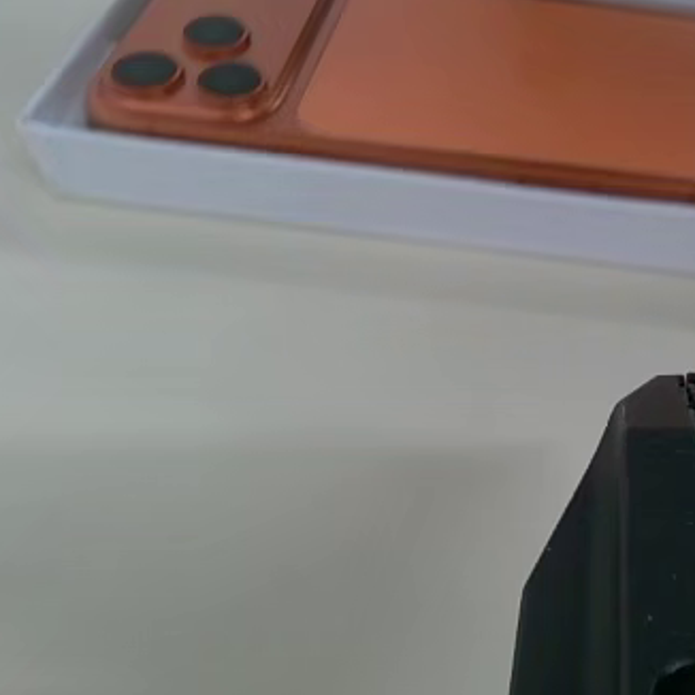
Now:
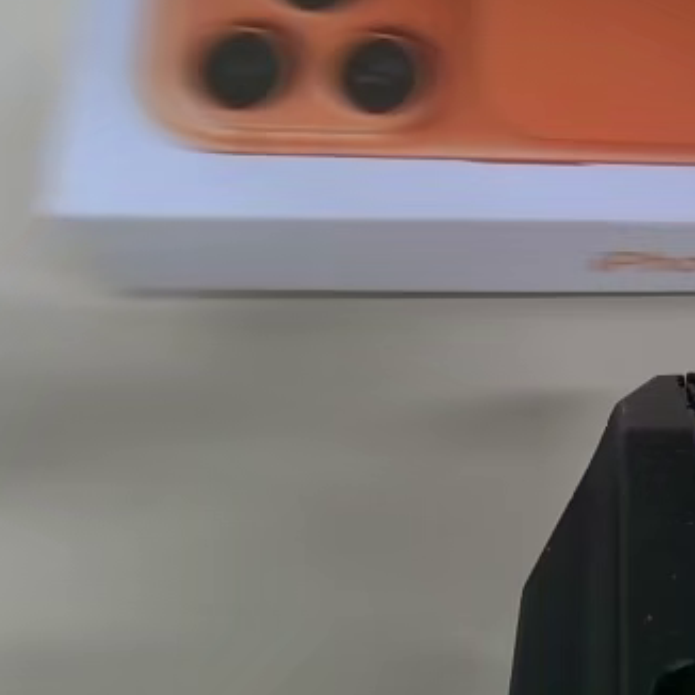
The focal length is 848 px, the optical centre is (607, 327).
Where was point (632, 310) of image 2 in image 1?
[483, 303]
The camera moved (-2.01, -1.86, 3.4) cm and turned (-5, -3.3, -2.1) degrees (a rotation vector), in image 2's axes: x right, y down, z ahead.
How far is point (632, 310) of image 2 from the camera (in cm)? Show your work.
Match in image 1: (483, 303)
Lens distortion: small
Without the rotation = (483, 303) rotated by (5, 3.3, 2.1) degrees = (534, 225)
Parallax in x = 534 - 632 = -98 px
Pixels from centre = 534 - 607 = -73 px
Depth = (focal length × move right - pixels from centre × move ahead) / parallax = (848 × (-2.01) - (-73) × 3.4) / (-98) = (-1704.48 - (-248.2)) / (-98) = -1456.28 / (-98) = 14.9 cm
